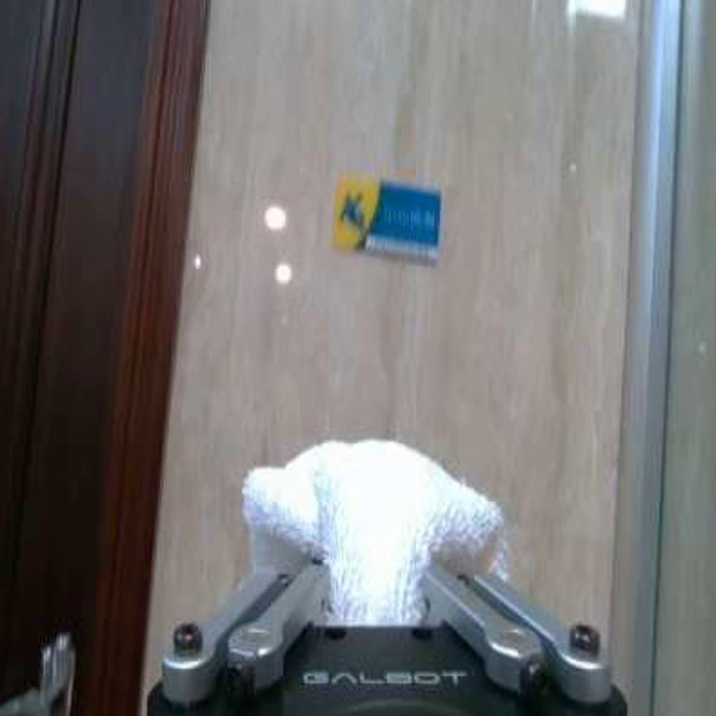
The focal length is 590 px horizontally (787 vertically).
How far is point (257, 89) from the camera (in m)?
0.669
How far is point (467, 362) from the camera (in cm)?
66.5
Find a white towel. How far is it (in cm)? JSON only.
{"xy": [371, 509], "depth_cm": 18.2}
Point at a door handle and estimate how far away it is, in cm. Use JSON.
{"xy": [44, 706], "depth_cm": 67.4}
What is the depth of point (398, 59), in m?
0.684
